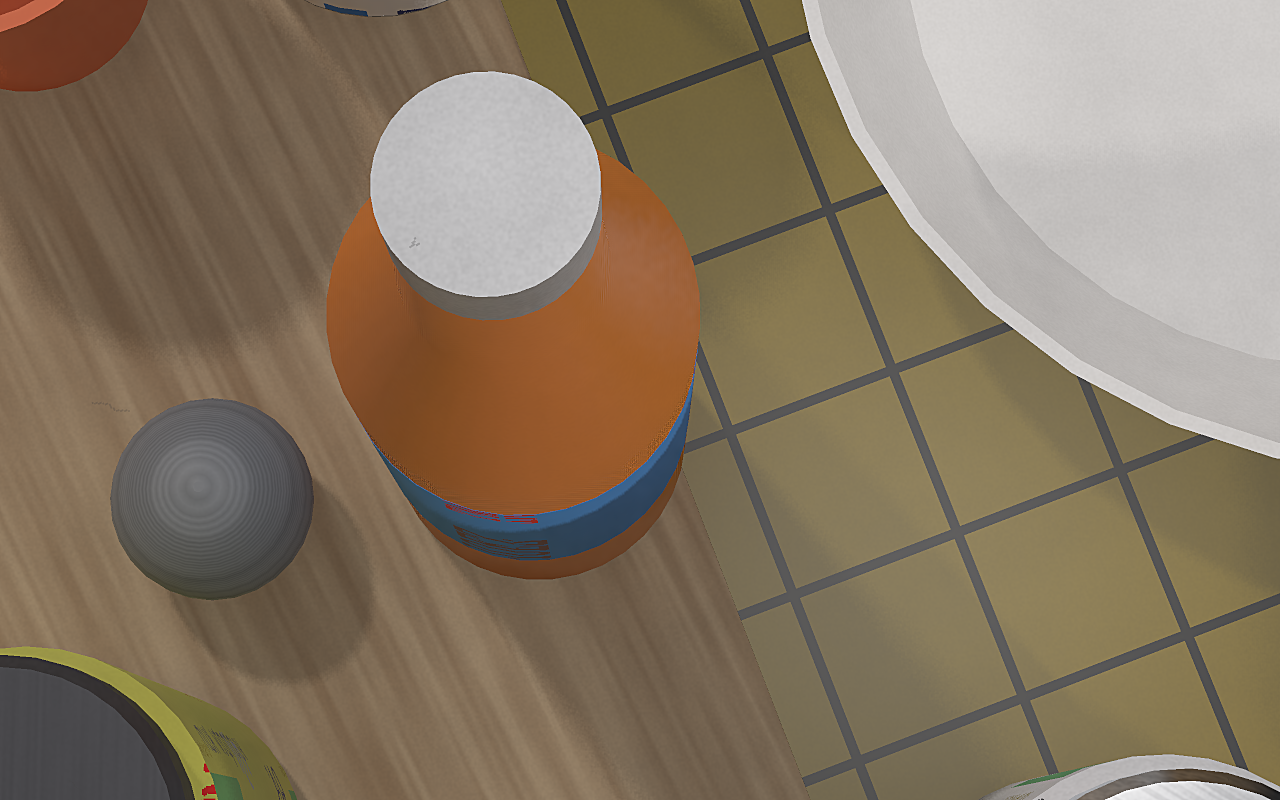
Which is the more distant of the bottle at 516,329 and the ball at 212,499?
1. the ball 2. the bottle
1. the ball
Which is the more distant of point 604,261 and point 1101,282?
1. point 1101,282 2. point 604,261
1. point 1101,282
Give me the range from the camera to point 630,651.
1. 1273 mm 2. 617 mm
2. 617 mm
What's the z-distance of point 162,492 from the camera?
1. 372 mm 2. 915 mm 3. 583 mm 4. 237 mm
3. 583 mm
What is the true 3D distance from the bottle at 516,329 to the ball at 212,499?
1. 91 mm 2. 47 mm 3. 177 mm
3. 177 mm
How far away does point 512,742 sit from the point where this was shot?
1. 1811 mm 2. 881 mm 3. 1263 mm 4. 614 mm
4. 614 mm
How far does the camera sit from point 1073,340?
1. 587 mm 2. 1254 mm
1. 587 mm
